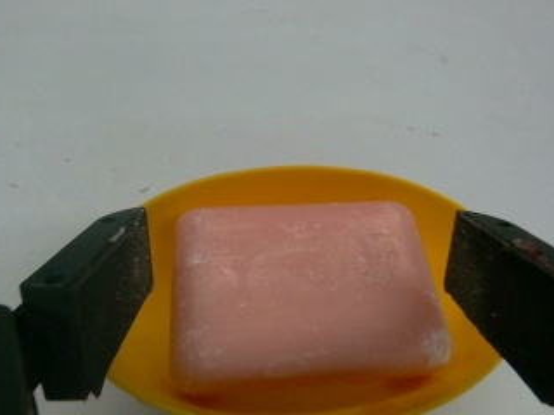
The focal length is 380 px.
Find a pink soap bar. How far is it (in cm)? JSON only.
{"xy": [302, 293], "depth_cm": 10.5}
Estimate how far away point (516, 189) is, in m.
0.195
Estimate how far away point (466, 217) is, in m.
0.090
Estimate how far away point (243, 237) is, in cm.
11.3
